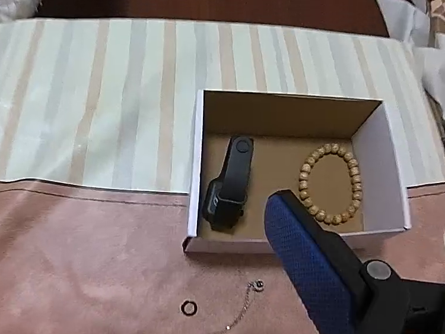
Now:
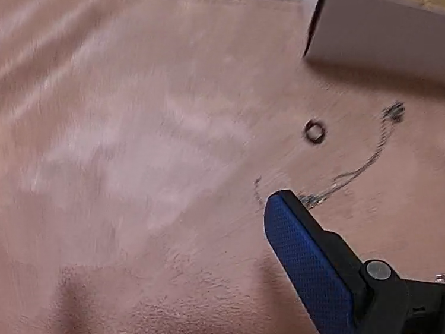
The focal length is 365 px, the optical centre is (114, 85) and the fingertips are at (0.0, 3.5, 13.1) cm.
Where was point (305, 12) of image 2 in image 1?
[187, 214]
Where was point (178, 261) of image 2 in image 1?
out of view
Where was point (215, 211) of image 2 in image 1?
out of view
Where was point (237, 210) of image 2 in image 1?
out of view
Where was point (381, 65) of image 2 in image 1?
[247, 253]
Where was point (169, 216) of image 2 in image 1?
out of view
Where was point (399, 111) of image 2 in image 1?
[259, 286]
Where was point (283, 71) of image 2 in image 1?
[167, 263]
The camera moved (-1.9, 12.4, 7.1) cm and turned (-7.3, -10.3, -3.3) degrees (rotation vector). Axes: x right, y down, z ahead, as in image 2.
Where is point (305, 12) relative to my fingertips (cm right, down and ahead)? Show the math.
Match in image 1: (187, 214)
Lens distortion: too large to triangulate
Estimated depth ≈ 21.3 cm
Right of the camera ≈ 12.6 cm
Down from the camera ≈ -4.8 cm
From the fingertips = (right, down, depth) - fingertips = (12.6, -4.8, 21.3) - (0.0, 3.5, 13.1) = (12.6, -8.3, 8.2) cm
If I closed now, would that point be between the fingertips? no
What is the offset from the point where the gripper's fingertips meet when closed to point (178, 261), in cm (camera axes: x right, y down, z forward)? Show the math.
Match in image 1: out of view, so can't triangulate
Estimated depth ≈ 17.1 cm
Right of the camera ≈ 3.3 cm
Down from the camera ≈ 9.0 cm
From the fingertips = (right, down, depth) - fingertips = (3.3, 9.0, 17.1) - (0.0, 3.5, 13.1) = (3.3, 5.5, 4.0) cm
If I closed now, would that point be between the fingertips? no
